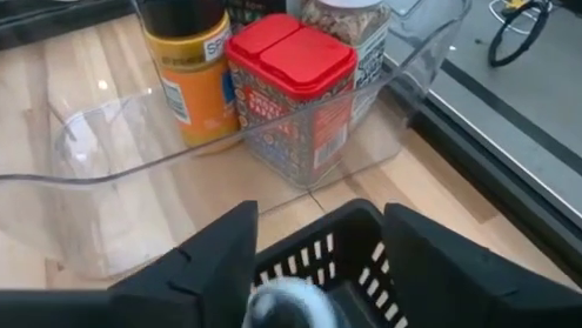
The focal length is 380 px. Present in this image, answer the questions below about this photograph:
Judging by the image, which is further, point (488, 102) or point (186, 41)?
point (488, 102)

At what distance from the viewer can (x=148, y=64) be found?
33.3 centimetres

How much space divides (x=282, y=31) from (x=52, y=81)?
0.230m

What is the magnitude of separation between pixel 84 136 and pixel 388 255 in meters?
0.258

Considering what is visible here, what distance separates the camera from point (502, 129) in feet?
4.119

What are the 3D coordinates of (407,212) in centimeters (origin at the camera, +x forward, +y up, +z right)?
(9.6, -1.2, 2.9)

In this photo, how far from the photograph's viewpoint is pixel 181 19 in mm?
189

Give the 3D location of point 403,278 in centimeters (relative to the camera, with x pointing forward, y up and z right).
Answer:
(9.1, -2.7, 2.7)

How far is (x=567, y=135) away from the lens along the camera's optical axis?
1357 mm

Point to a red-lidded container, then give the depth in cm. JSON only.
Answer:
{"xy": [295, 89], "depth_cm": 18.5}

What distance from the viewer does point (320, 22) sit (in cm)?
20.8

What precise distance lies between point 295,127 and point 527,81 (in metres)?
1.700

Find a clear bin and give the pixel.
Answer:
(95, 160)

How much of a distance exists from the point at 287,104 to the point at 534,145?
48.75 inches

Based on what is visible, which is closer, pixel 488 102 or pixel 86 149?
pixel 86 149

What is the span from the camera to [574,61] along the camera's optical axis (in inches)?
63.30

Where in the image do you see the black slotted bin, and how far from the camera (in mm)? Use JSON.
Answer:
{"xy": [325, 255], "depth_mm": 185}

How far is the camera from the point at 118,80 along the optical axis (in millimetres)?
321

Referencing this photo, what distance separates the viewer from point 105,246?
0.188m

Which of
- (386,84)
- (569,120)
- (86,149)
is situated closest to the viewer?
(386,84)

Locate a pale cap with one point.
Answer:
(278, 319)
